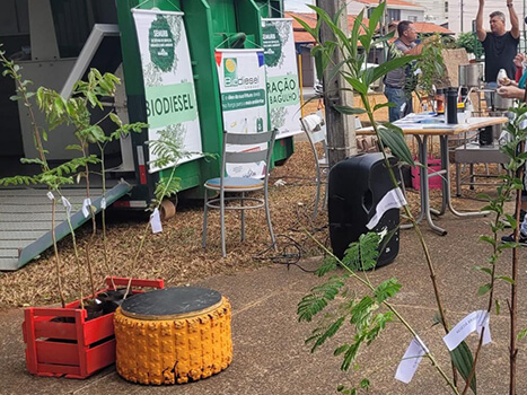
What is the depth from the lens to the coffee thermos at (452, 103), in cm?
729.7
